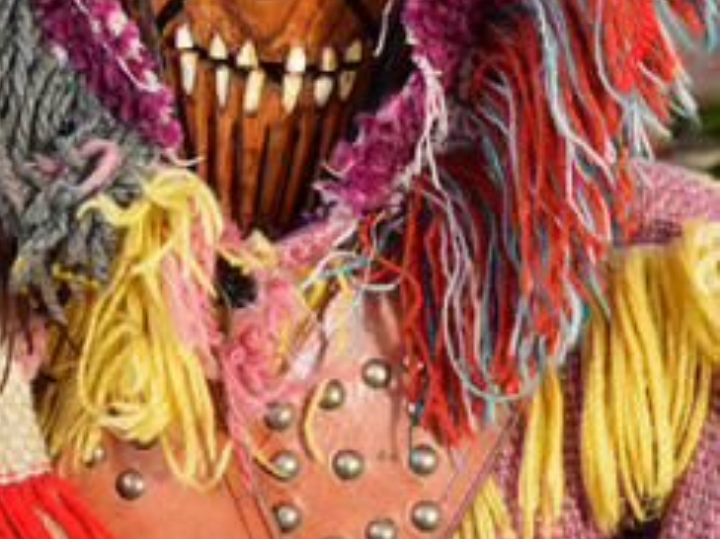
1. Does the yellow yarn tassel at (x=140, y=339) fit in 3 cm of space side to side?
No
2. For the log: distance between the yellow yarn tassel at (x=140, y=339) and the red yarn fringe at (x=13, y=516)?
7.7 cm
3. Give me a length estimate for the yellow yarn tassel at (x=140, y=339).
9.8 cm
